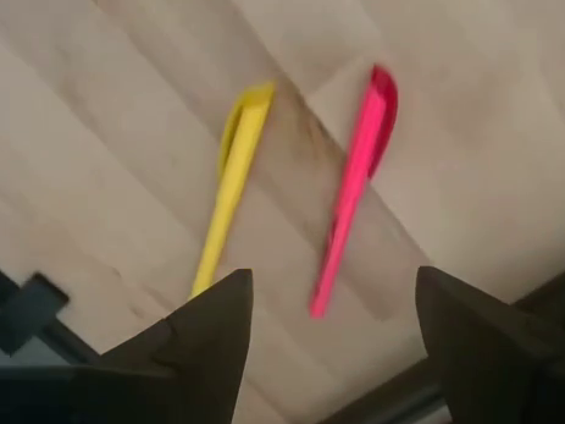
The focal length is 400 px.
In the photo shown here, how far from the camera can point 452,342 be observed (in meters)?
0.08

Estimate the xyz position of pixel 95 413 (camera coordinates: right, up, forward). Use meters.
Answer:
(-0.017, -0.019, 0.037)

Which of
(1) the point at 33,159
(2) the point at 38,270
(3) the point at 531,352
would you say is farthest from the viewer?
(2) the point at 38,270

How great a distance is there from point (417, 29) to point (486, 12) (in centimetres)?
3.1

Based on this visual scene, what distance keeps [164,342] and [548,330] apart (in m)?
0.07

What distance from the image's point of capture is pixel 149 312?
0.24 metres

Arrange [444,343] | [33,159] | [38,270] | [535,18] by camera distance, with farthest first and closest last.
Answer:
[38,270], [33,159], [535,18], [444,343]

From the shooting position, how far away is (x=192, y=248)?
0.736ft

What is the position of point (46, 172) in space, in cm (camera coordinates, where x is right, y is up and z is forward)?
(-12.5, 2.1, 21.4)

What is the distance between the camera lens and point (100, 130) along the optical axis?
0.671 feet

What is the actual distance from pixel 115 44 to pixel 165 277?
125mm

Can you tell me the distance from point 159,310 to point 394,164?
161 millimetres

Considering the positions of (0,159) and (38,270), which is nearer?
(0,159)

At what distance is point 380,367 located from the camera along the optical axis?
247 mm

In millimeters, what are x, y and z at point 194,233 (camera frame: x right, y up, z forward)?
(-48, -12, 221)

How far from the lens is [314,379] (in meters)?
0.25

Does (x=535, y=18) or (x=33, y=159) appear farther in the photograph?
(x=33, y=159)

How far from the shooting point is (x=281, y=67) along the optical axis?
0.19 meters

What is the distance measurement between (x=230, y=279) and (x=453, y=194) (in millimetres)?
152

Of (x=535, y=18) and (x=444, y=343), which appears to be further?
(x=535, y=18)

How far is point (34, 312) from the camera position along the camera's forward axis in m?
0.23

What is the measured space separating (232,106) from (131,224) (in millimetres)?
87

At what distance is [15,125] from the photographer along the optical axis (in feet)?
0.68
